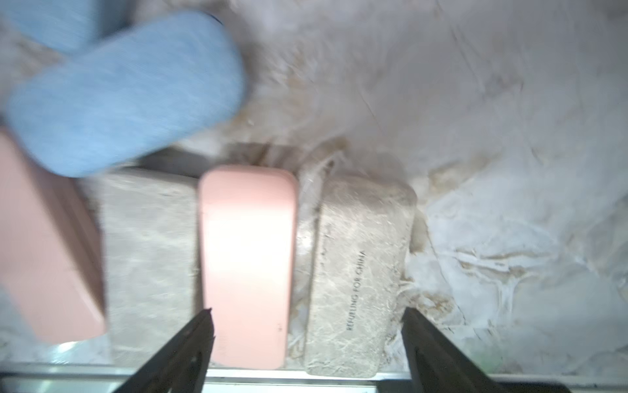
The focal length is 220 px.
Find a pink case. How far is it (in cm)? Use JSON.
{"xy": [247, 197], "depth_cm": 15.2}
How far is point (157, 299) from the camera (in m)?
0.171
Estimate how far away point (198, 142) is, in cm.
17.3
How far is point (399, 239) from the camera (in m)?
0.156
